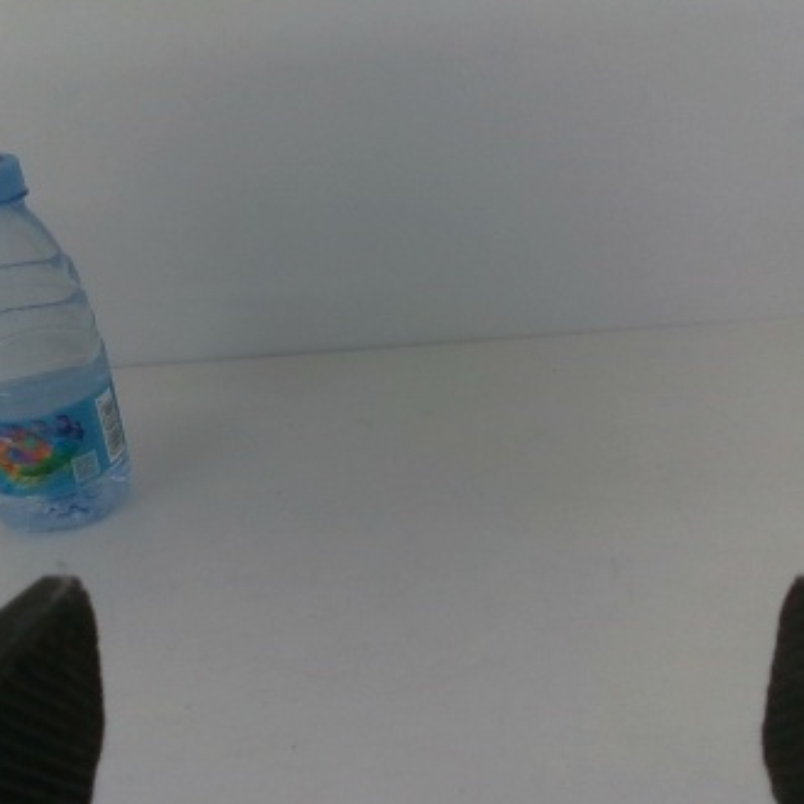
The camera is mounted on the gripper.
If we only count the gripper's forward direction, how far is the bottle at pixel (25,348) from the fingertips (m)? 0.347 m.
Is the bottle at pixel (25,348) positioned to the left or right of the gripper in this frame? Left.
